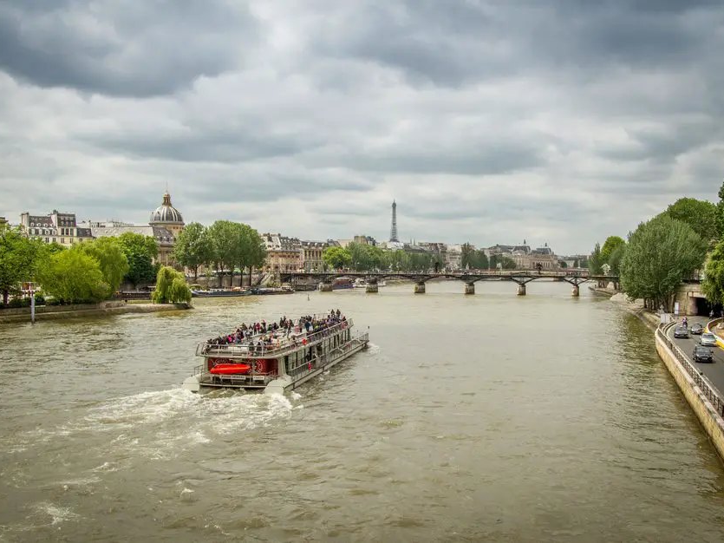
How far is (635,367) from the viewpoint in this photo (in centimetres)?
4458

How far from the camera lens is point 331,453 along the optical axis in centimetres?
2493

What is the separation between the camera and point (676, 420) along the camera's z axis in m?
30.0

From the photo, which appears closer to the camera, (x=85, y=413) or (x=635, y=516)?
(x=635, y=516)

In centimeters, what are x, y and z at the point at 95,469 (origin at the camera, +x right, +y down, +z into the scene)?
(-879, 655, 2254)

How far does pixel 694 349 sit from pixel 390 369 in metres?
19.4

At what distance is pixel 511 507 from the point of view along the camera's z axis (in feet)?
66.0

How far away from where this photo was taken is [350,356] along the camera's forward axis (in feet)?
160

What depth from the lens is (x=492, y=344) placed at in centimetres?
5545

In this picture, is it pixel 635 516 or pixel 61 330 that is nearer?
pixel 635 516

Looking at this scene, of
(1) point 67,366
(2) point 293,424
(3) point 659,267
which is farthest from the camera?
(3) point 659,267

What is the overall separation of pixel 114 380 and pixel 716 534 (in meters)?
30.1

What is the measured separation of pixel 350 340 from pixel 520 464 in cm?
2883

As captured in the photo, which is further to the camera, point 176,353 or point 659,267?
point 659,267

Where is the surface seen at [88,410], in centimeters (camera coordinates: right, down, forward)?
(-1220, 622, 3049)

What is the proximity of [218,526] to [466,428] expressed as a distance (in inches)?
506

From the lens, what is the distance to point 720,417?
81.7 feet

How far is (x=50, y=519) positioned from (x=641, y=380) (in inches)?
1278

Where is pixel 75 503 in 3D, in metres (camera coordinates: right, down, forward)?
(-8.39, 6.78, 19.94)

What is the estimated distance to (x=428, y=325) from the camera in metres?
71.5

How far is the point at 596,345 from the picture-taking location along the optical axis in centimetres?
5597

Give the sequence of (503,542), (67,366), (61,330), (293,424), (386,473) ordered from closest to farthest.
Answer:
1. (503,542)
2. (386,473)
3. (293,424)
4. (67,366)
5. (61,330)

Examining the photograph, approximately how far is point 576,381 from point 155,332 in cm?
3863
